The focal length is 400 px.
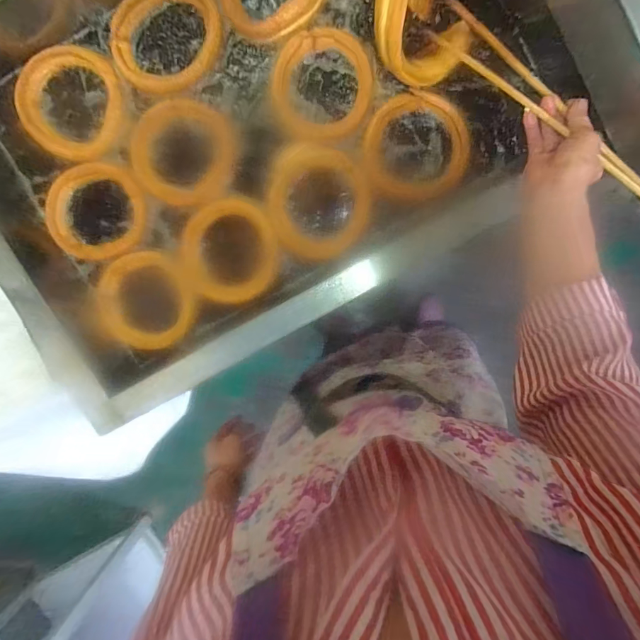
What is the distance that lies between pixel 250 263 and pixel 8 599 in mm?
1716

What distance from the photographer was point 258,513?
273mm

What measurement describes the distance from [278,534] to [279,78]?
557 mm

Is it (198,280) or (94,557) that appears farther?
(94,557)

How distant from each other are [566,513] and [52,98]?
2.524 feet

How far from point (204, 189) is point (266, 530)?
0.497 metres

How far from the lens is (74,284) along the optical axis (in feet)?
2.148

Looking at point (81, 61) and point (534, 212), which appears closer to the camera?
point (534, 212)

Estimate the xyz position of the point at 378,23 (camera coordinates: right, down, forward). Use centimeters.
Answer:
(7.1, -35.8, 44.6)

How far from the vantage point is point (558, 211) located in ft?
1.174

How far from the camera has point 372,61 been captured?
1.724ft

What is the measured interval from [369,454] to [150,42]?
62.9 centimetres

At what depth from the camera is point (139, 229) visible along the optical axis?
625 millimetres

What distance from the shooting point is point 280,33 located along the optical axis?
1.754 feet

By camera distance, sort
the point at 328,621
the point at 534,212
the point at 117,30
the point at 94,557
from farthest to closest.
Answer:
the point at 94,557
the point at 117,30
the point at 534,212
the point at 328,621

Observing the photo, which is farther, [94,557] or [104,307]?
[94,557]

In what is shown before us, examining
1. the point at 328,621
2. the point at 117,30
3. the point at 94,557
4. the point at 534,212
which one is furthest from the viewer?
the point at 94,557

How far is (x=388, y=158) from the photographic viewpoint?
551mm

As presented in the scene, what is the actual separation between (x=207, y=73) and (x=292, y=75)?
124 millimetres

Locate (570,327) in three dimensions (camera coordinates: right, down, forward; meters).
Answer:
(0.225, 0.005, 0.339)

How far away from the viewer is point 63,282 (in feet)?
2.145

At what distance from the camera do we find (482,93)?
0.528 m

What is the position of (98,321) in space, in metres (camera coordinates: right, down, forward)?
(-0.340, -0.003, 0.648)
